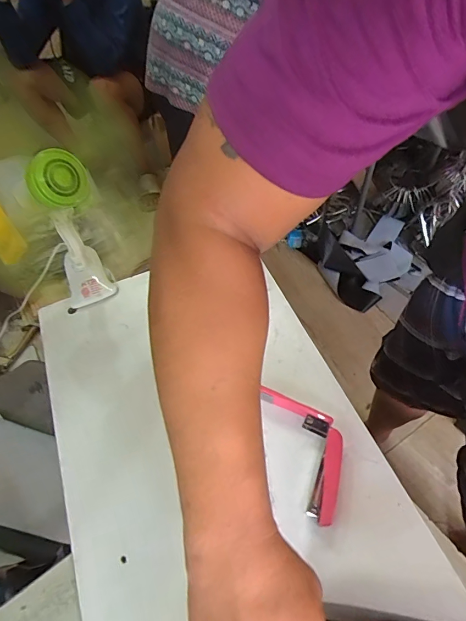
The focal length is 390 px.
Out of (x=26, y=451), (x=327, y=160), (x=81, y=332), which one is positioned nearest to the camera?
(x=327, y=160)

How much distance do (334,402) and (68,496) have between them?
0.371 metres

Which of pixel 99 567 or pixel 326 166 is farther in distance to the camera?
pixel 99 567

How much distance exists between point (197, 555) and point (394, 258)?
1.618 meters

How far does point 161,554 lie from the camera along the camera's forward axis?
461mm

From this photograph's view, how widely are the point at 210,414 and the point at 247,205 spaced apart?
144mm

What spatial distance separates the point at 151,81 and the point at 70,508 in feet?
3.127

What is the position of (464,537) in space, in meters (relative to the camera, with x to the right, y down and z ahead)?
(0.649, 0.637, 1.095)

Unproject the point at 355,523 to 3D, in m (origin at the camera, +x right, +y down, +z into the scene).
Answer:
(0.145, 0.253, 0.462)

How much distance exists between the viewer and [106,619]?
0.425 meters

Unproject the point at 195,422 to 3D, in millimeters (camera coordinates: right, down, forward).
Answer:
(-25, 76, 266)

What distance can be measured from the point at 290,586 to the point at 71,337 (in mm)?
502

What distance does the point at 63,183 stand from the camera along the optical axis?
500mm

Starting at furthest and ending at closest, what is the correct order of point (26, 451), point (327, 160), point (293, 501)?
point (26, 451) > point (293, 501) > point (327, 160)

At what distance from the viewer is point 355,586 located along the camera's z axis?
430mm

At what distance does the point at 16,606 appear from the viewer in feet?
1.463

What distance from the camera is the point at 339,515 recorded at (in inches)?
18.36

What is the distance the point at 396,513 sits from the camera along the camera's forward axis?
466 mm

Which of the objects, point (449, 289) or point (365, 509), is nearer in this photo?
point (365, 509)

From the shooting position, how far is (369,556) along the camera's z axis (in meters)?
0.445

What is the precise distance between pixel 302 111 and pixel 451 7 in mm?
80

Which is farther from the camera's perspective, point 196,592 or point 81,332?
point 81,332

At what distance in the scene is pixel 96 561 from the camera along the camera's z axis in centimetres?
45.2
